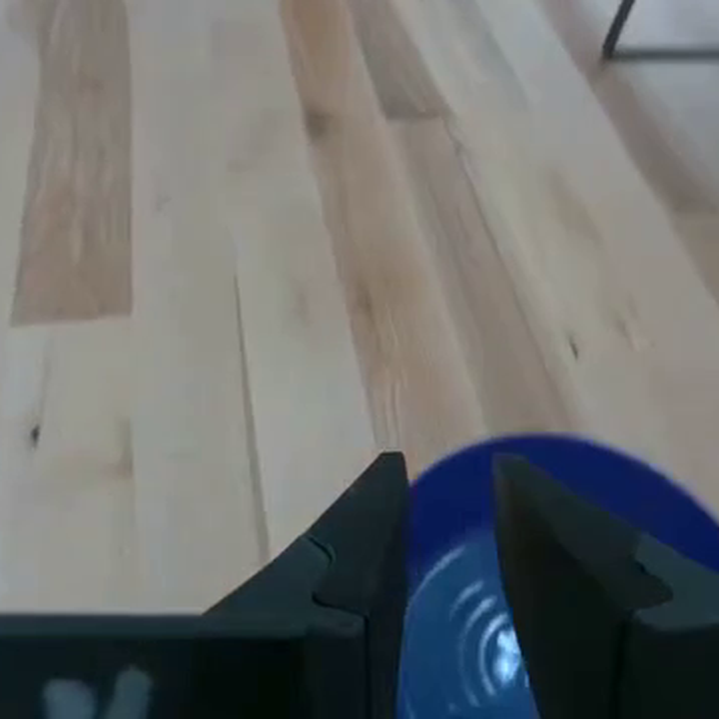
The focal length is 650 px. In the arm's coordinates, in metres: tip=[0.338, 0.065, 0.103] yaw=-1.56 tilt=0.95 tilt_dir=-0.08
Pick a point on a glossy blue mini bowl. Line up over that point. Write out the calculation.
Glossy blue mini bowl: pixel (462, 678)
Going straight down, the gripper lands at: (373, 625)
Gap right in the picture ≈ 0.026 m
Gap up in the picture ≈ -0.017 m
Picture right, in the arm's axes = (cos(yaw), sin(yaw)) = (cos(-1.56), sin(-1.56)) = (0.011, -1.000)
Picture up, in the arm's axes = (-sin(yaw), cos(yaw)) = (1.000, 0.011)
Move = gap right * picture right + gap up * picture up = 0.026 * (0.011, -1.000) + (-0.017) * (1.000, 0.011) = (-0.017, -0.026) m
Goal = tip + move = (0.338, 0.065) + (-0.017, -0.026) = (0.321, 0.039) m
Length of the move = sqrt((-0.017)^2 + (-0.026)^2) = 0.031 m
Lined up to begin with (within 0.02 m)? 0.031 >= 0.02, so no
